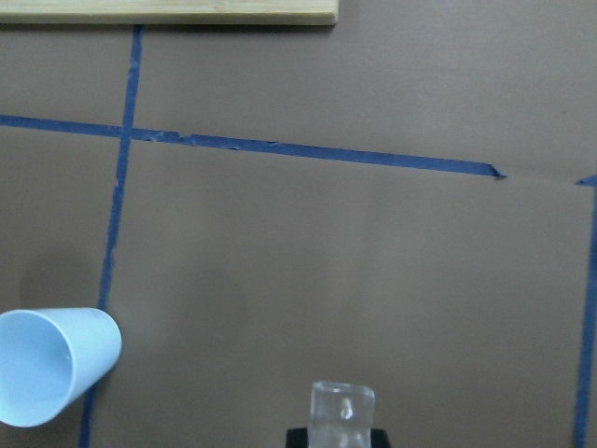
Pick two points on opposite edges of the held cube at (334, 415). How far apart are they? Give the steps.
Physical size ≈ 2.3 cm
Endpoints: (310, 414), (372, 419)
Apparent size = √((372 - 310)² + (419 - 414)²) = 62 px
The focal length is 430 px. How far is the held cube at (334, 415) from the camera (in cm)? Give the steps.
Depth = focal length × physical size / apparent size = 430 × 2.3 / 62 = 16.0 cm
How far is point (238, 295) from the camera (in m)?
0.36
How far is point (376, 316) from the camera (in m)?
0.35
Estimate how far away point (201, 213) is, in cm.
36.6
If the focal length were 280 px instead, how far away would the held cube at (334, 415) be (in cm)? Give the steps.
Depth = focal length × physical size / apparent size = 280 × 2.3 / 62 = 10.4 cm
